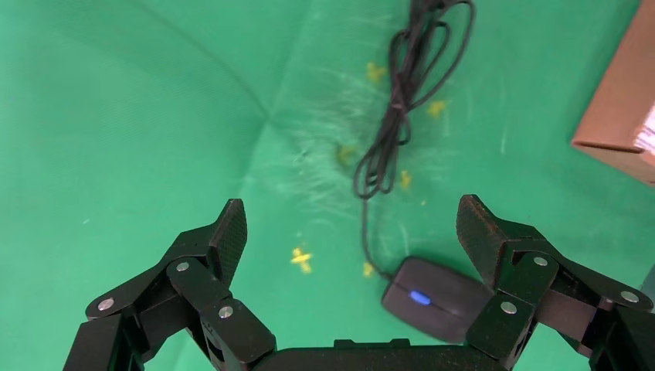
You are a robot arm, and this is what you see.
Work out how far the mouse seen at [437, 298] is from the camera's viewpoint. 28.3 cm.
How far from the camera would you say the box seen at [617, 117] is? 25.6 cm.
Tell me the distance from the viewpoint to point [170, 264]. 10.1 cm.
I want to know how far point [6, 185] is from the camera. 19.1 cm.
Could you check which is nearer to the camera, point [532, 287] or point [527, 199]? Point [532, 287].
